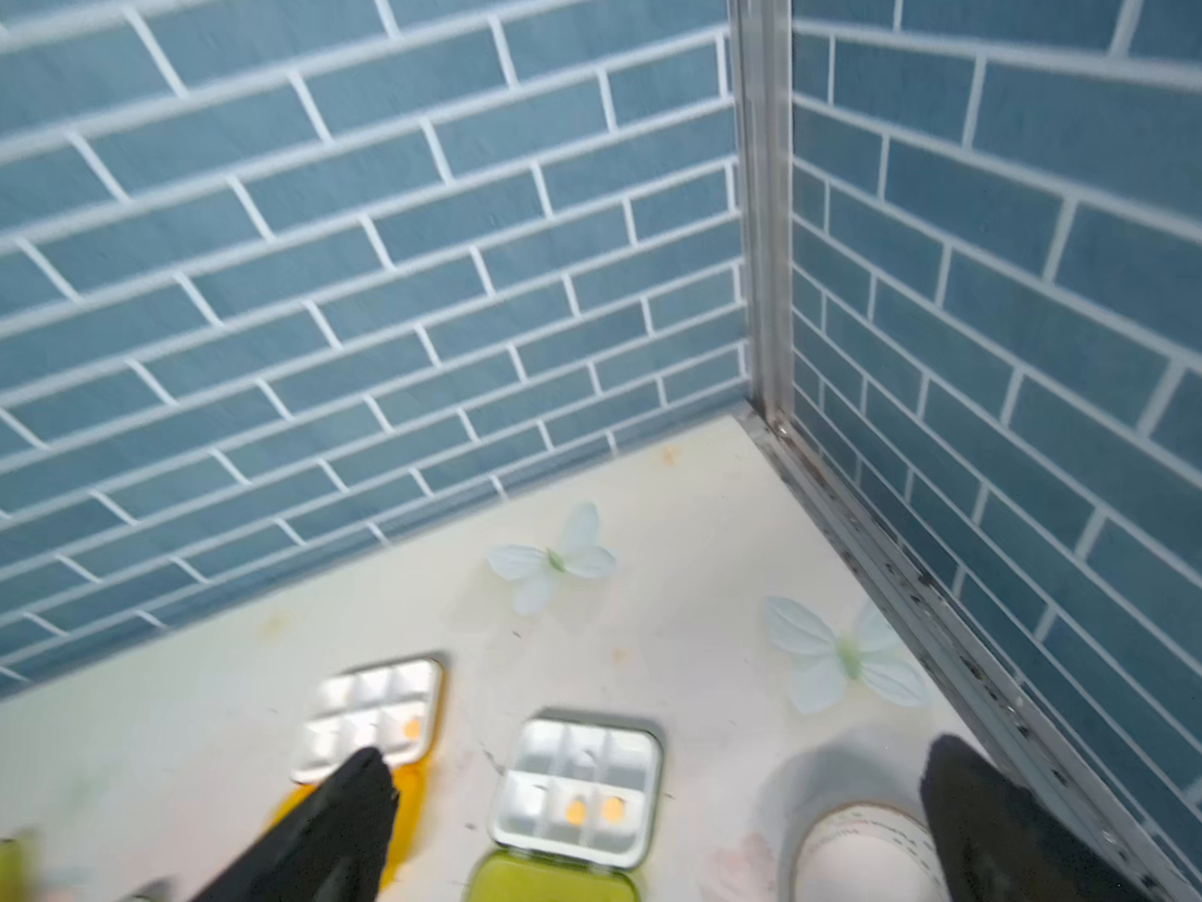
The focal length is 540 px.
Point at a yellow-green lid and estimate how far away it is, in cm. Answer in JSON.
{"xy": [517, 886], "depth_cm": 30.7}
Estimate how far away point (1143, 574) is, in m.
0.270
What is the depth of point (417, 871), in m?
0.325
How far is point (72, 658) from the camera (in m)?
0.502
